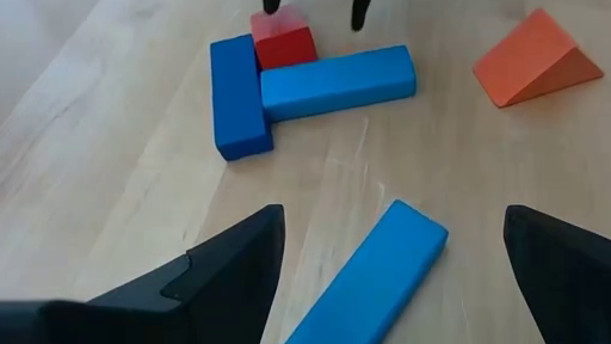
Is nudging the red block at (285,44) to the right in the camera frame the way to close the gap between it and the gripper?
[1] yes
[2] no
[1] yes
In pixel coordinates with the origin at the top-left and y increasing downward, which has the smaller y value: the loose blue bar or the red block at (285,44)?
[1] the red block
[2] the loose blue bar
[1] the red block
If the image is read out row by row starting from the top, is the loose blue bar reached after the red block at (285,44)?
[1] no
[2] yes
[2] yes
